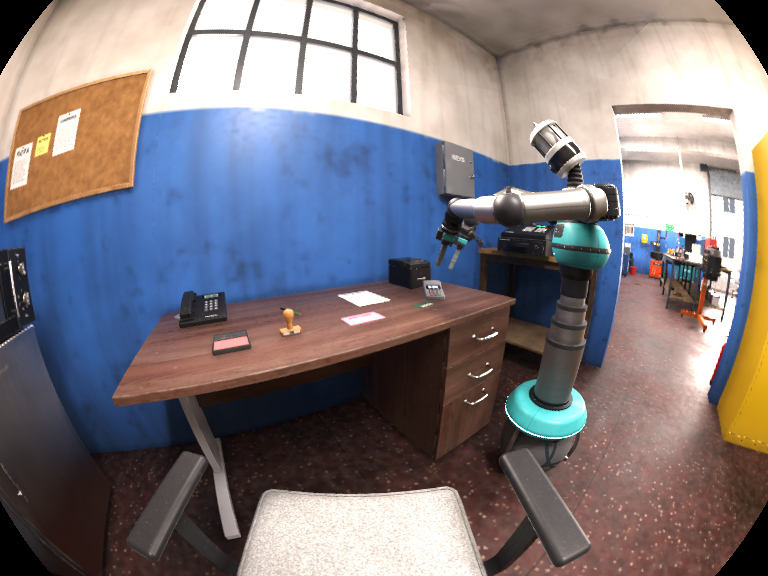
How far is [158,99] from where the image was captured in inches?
25.88

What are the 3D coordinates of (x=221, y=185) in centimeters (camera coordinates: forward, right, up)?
(95.0, -71.3, 45.0)

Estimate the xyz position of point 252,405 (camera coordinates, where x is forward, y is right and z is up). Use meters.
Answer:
(1.188, -0.697, -0.623)

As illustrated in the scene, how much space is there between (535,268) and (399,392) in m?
1.67

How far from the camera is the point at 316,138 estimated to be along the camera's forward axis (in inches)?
45.06

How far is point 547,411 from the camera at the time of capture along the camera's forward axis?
2.521 feet

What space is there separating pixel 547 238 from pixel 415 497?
1.53 meters

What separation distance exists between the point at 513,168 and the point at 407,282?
1706 millimetres

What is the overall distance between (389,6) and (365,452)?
2.83 metres

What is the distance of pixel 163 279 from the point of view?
87.0 cm

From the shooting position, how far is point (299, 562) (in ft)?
0.91

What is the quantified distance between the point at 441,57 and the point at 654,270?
9228 mm

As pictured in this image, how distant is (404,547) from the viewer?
32.6cm

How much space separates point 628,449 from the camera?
0.77m

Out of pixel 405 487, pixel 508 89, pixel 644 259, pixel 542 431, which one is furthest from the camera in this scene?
pixel 644 259

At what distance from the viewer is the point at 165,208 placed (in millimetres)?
823

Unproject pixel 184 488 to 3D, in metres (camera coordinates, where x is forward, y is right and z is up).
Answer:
(0.240, -0.308, -0.309)

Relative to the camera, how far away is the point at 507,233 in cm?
160.0

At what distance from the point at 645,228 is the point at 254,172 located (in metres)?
10.99

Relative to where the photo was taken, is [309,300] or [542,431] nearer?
[542,431]

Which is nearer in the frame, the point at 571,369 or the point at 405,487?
the point at 571,369

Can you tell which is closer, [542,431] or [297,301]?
[542,431]

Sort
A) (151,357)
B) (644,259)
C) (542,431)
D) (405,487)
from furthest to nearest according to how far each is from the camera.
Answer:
1. (644,259)
2. (405,487)
3. (542,431)
4. (151,357)
